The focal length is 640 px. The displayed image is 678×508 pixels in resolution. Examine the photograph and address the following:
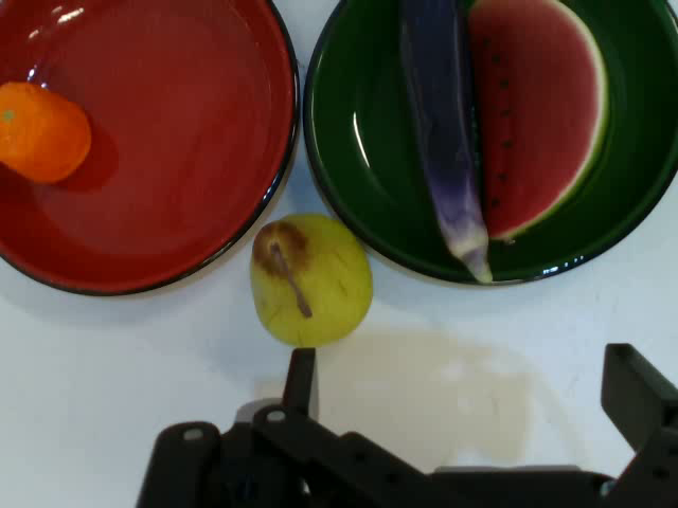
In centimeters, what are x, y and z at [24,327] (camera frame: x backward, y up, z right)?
(-44.9, -5.2, -21.8)

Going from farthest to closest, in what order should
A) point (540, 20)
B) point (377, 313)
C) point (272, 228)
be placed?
1. point (377, 313)
2. point (540, 20)
3. point (272, 228)

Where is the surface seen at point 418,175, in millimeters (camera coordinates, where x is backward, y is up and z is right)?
(-414, 51, 51)

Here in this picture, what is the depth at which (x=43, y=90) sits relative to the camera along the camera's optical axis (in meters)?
0.43

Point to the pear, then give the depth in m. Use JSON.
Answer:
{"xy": [309, 278], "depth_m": 0.335}

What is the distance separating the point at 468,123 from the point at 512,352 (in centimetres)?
14.2

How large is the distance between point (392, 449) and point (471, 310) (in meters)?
0.10

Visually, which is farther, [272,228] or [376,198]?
[376,198]

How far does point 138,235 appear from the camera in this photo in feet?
1.45

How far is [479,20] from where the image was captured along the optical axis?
39.7 centimetres

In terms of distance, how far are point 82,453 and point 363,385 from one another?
0.636 ft

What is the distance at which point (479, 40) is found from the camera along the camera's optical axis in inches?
15.60

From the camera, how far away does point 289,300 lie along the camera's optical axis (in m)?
0.34

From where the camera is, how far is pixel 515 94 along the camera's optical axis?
376 mm

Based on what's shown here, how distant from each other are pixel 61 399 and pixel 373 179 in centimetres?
25.7

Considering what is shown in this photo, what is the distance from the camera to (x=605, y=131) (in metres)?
0.36

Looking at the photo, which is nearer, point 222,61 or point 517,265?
point 517,265

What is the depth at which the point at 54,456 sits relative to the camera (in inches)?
16.98
